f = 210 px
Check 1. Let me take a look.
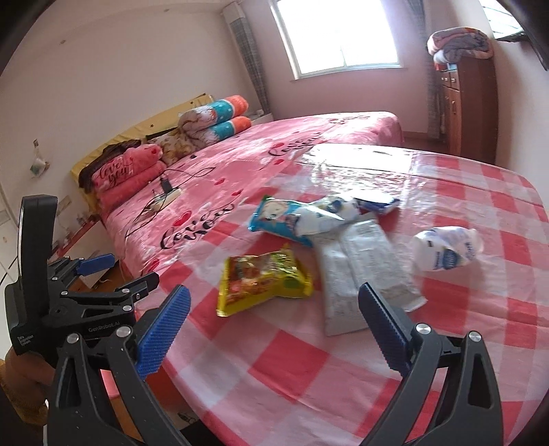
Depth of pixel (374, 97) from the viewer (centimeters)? 196.1
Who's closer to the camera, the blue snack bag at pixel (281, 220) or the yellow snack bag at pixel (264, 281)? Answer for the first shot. yellow snack bag
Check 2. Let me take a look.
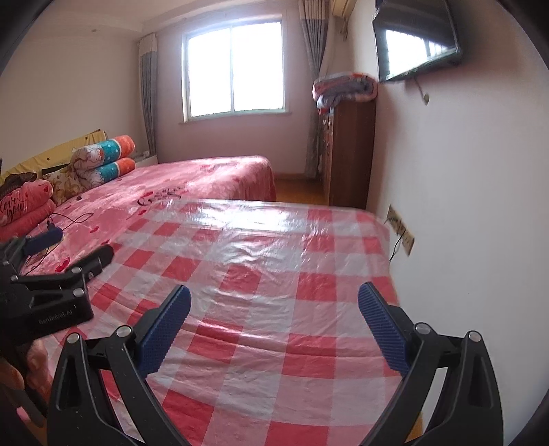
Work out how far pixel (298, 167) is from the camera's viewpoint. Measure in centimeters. 261.9
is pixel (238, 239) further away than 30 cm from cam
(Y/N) Y.
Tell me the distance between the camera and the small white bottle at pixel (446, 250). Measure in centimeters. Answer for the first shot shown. 15.9
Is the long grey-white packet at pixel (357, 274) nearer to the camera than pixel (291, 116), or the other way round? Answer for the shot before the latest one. long grey-white packet at pixel (357, 274)
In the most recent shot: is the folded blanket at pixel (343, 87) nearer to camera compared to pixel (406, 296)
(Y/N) N.
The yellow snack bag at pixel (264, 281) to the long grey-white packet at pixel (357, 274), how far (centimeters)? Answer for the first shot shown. 9.3
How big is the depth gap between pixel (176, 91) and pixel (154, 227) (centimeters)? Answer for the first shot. 123.7
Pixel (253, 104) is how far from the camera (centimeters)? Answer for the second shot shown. 240.4
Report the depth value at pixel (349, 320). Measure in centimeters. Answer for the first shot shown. 16.6
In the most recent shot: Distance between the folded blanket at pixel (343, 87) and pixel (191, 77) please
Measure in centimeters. 233.2
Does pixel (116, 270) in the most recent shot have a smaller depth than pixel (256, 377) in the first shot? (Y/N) N.
